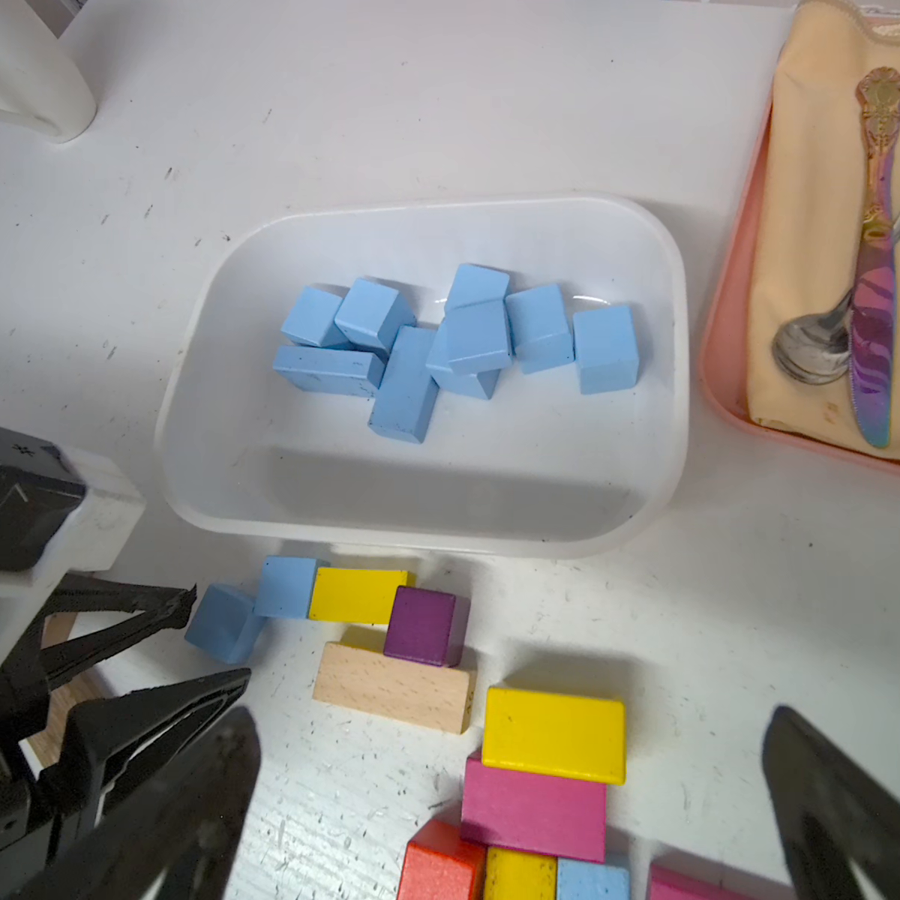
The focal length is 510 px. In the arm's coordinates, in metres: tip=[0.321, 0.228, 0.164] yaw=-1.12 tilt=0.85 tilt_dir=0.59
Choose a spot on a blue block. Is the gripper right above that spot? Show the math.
Blue block: pixel (607, 348)
Going straight down, the gripper lands at: (560, 696)
Gap right in the picture ≈ 0.028 m
Gap up in the picture ≈ 0.148 m
Picture right, in the arm's axes = (cos(yaw), sin(yaw)) = (cos(-1.12), sin(-1.12)) = (0.436, -0.900)
Picture up, in the arm's axes = (-sin(yaw), cos(yaw)) = (0.900, 0.436)
Move = gap right * picture right + gap up * picture up = 0.028 * (0.436, -0.900) + 0.148 * (0.900, 0.436) = (0.145, 0.039) m
New position = tip + move = (0.321, 0.228) + (0.145, 0.039) = (0.466, 0.267) m
Distance to move = sqrt(0.145^2 + 0.039^2) = 0.150 m
Lined up (within 0.02 m)? 0.150 >= 0.02, so no
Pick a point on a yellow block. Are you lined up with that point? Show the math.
Yellow block: pixel (547, 733)
Going straight down, the gripper lands at: (560, 696)
Gap right in the picture ≈ -0.006 m
Gap up in the picture ≈ -0.013 m
Picture right, in the arm's axes = (cos(yaw), sin(yaw)) = (cos(-1.12), sin(-1.12)) = (0.436, -0.900)
Picture up, in the arm's axes = (-sin(yaw), cos(yaw)) = (0.900, 0.436)
Move = gap right * picture right + gap up * picture up = -0.006 * (0.436, -0.900) + (-0.013) * (0.900, 0.436) = (-0.014, 0.000) m
New position = tip + move = (0.321, 0.228) + (-0.014, 0.000) = (0.307, 0.228) m
Distance to move = sqrt((-0.014)^2 + 0.000^2) = 0.014 m
Lined up (within 0.02 m)? 0.014 < 0.02, so yes
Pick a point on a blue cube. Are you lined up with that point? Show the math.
Blue cube: pixel (541, 332)
Going straight down, the gripper lands at: (560, 696)
Gap right in the picture ≈ -0.004 m
Gap up in the picture ≈ 0.160 m
Picture right, in the arm's axes = (cos(yaw), sin(yaw)) = (cos(-1.12), sin(-1.12)) = (0.436, -0.900)
Picture up, in the arm's axes = (-sin(yaw), cos(yaw)) = (0.900, 0.436)
Move = gap right * picture right + gap up * picture up = -0.004 * (0.436, -0.900) + 0.160 * (0.900, 0.436) = (0.142, 0.073) m
New position = tip + move = (0.321, 0.228) + (0.142, 0.073) = (0.463, 0.301) m
Distance to move = sqrt(0.142^2 + 0.073^2) = 0.160 m
Lined up (within 0.02 m)? 0.160 >= 0.02, so no
